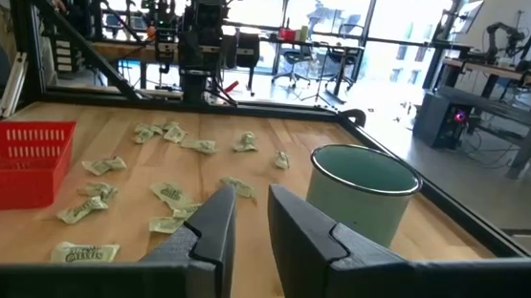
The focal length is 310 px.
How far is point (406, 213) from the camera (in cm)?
43.1
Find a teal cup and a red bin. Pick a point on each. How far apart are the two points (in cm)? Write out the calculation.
Teal cup: at (363, 177), depth ≈ 37.2 cm
Red bin: at (2, 173), depth ≈ 32.1 cm
Gap across the image ≈ 39.6 cm
Depth gap = 37.2 - 32.1 = 5.1 cm
Straight-line distance = sqrt(gap across the image^2 + depth gap^2) = sqrt(39.6^2 + 5.1^2) = 39.9 cm
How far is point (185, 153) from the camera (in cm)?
53.2
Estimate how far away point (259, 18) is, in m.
3.83
